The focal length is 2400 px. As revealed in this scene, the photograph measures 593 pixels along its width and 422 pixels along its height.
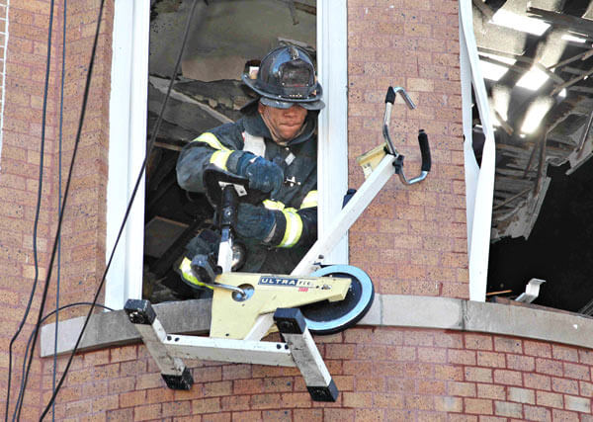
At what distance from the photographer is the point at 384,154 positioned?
14750 millimetres

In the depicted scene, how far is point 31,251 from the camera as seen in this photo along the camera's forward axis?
15.8m

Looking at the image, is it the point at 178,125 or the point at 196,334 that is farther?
the point at 178,125

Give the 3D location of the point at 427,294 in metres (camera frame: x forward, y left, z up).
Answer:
(14.82, -0.81, -0.51)

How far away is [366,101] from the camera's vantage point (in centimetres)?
1583

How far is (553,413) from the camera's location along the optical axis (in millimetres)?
14516

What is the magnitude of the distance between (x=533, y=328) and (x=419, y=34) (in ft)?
8.47

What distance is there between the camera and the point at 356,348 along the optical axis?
14367 millimetres

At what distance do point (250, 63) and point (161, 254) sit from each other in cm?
320

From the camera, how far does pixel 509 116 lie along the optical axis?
21.7 m

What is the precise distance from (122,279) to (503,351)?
2533 mm

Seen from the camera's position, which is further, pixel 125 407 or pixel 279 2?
pixel 279 2

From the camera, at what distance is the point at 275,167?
14.5m

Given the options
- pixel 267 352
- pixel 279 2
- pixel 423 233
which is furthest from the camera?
pixel 279 2

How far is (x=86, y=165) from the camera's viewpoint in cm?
1583

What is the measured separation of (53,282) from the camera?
15555 mm

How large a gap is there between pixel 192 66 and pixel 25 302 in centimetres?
513

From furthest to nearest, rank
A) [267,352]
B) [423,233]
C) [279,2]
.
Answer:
[279,2], [423,233], [267,352]

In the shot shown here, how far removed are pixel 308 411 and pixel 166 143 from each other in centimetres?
643

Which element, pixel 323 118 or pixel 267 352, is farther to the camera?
pixel 323 118

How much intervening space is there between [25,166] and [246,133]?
1.53 m

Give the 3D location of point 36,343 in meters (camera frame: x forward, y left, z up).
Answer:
(15.32, 1.67, -0.85)

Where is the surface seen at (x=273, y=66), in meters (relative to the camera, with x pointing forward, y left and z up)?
(15.93, 0.15, 0.96)
